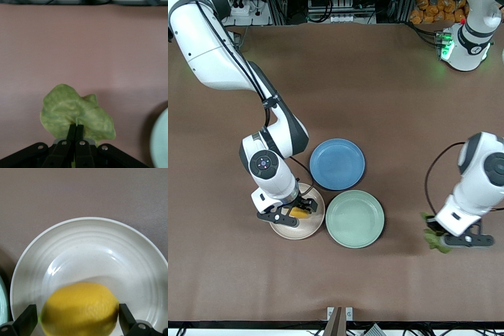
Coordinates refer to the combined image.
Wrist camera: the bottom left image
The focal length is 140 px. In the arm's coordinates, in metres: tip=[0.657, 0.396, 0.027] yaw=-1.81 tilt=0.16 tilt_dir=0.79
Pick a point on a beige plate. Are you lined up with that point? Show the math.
Beige plate: at (115, 251)
Where the gripper would land: (78, 305)
Offset right in the image ≈ 0.044 m
Offset up in the image ≈ 0.063 m
Image right, in the arm's axes = (cos(yaw), sin(yaw)) = (cos(-1.81), sin(-1.81)) = (-0.237, -0.972)
Image up, in the arm's axes = (-sin(yaw), cos(yaw)) = (0.972, -0.237)
Move = offset right × image right + offset up × image up = 0.044 × (-0.237, -0.972) + 0.063 × (0.972, -0.237) = (0.051, -0.058) m
New position = tip + move = (0.657, 0.396) + (0.051, -0.058) = (0.708, 0.338) m
Distance to move = √(0.051² + (-0.058)²) = 0.077 m
Lined up (within 0.02 m)? 0.077 ≥ 0.02, so no
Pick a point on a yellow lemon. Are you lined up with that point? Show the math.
Yellow lemon: at (79, 312)
Where the gripper would land: (78, 305)
Offset right in the image ≈ 0.008 m
Offset up in the image ≈ 0.006 m, after correcting for the viewing angle (in raw pixels, the point is below the landing spot)
Image right, in the arm's axes = (cos(yaw), sin(yaw)) = (cos(-1.81), sin(-1.81)) = (-0.237, -0.972)
Image up, in the arm's axes = (-sin(yaw), cos(yaw)) = (0.972, -0.237)
Move = offset right × image right + offset up × image up = 0.008 × (-0.237, -0.972) + 0.006 × (0.972, -0.237) = (0.004, -0.009) m
New position = tip + move = (0.657, 0.396) + (0.004, -0.009) = (0.661, 0.387) m
Distance to move = √(0.004² + (-0.009)²) = 0.010 m
Lined up (within 0.02 m)? 0.010 < 0.02, so yes
